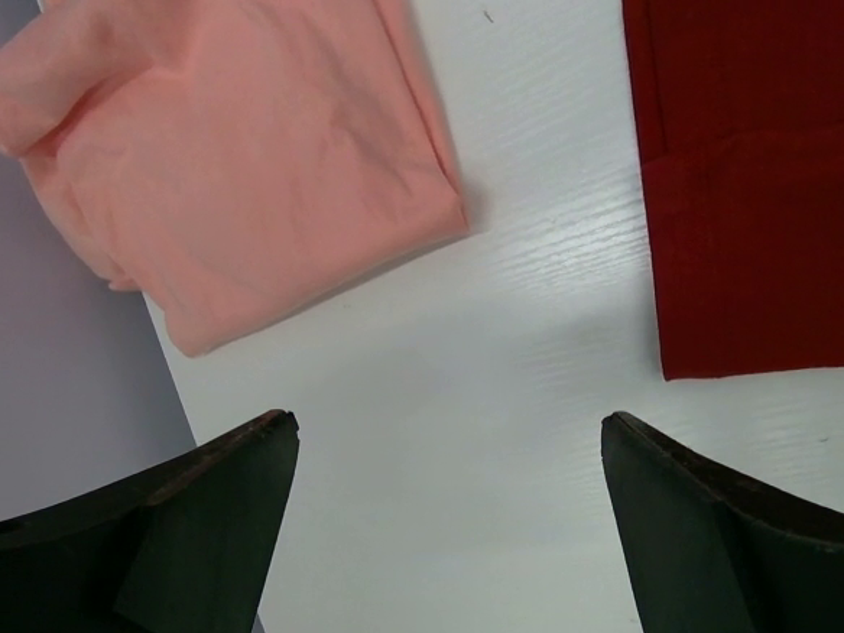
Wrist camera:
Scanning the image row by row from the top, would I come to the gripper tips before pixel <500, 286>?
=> No.
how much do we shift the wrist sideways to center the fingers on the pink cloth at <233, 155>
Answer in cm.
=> From here, 10.5 centimetres left.
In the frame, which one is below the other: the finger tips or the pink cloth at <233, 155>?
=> The finger tips appear below the pink cloth at <233, 155> in the frame.
